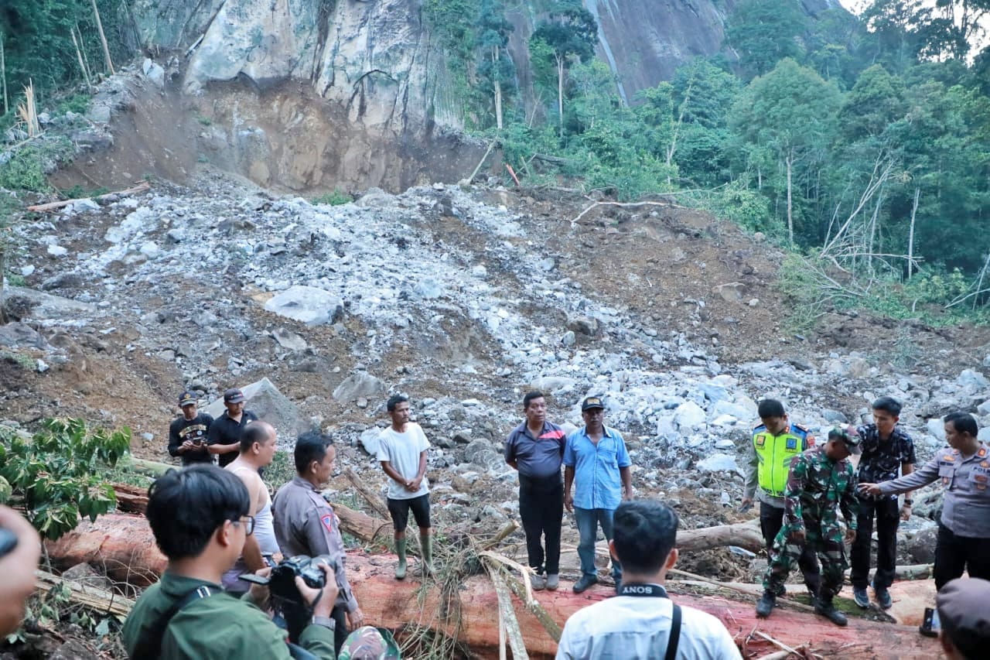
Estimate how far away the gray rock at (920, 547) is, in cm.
538.7
